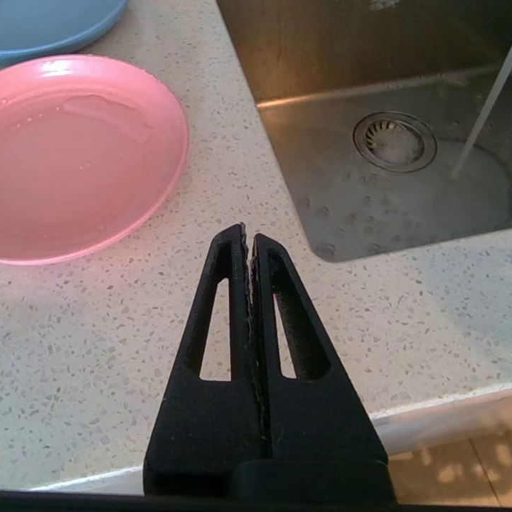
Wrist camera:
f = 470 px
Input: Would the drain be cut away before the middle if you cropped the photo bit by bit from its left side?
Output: no
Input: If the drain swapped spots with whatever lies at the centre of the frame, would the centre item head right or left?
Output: right
